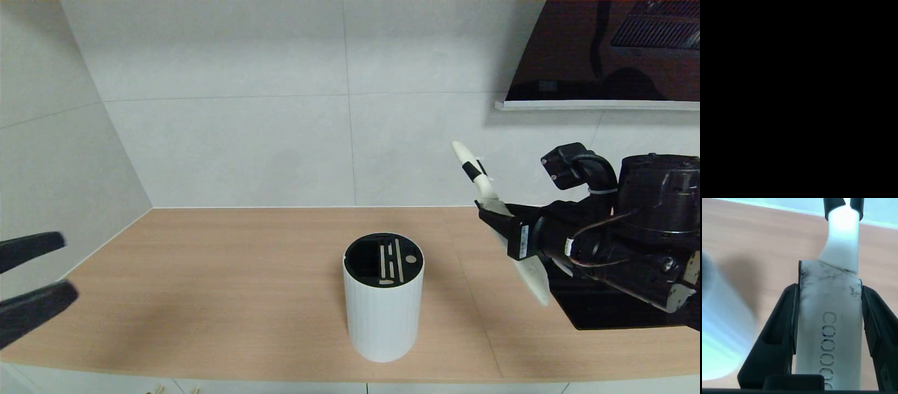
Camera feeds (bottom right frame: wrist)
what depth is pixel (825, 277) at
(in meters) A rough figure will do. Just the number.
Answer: 0.12
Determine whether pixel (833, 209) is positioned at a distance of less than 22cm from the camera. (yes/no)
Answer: yes
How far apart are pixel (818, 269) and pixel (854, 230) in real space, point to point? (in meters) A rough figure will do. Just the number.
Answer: 0.04
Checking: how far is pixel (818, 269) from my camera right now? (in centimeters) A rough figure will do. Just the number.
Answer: 13
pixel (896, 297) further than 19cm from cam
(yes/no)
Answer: yes
